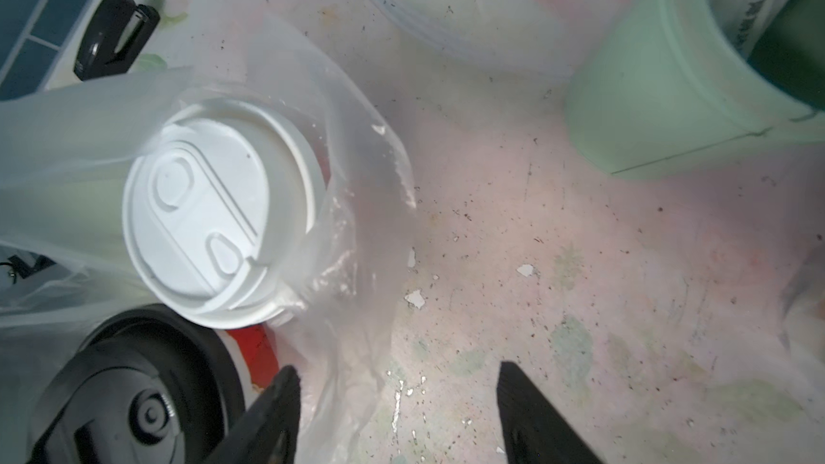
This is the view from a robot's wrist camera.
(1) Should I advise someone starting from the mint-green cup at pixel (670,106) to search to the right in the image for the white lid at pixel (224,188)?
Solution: No
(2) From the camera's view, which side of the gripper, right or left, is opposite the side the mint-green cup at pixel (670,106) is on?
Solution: Left
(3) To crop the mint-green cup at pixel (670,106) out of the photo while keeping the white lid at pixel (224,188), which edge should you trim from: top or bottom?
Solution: Top
